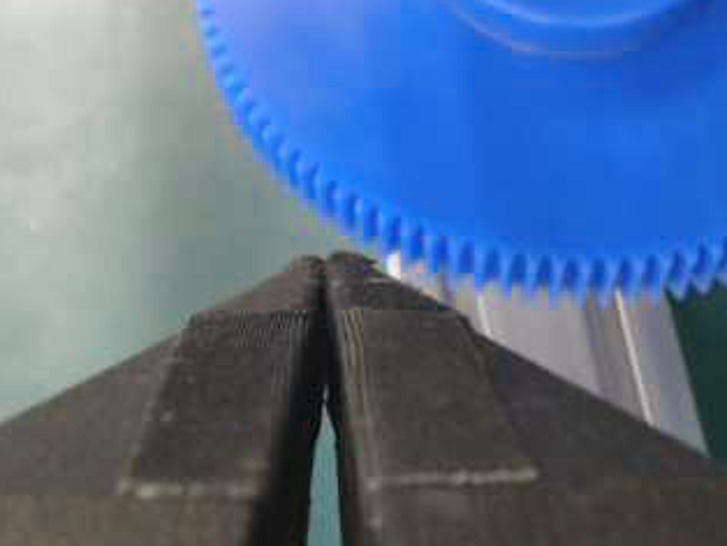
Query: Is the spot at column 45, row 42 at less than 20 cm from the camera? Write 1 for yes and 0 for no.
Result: 0
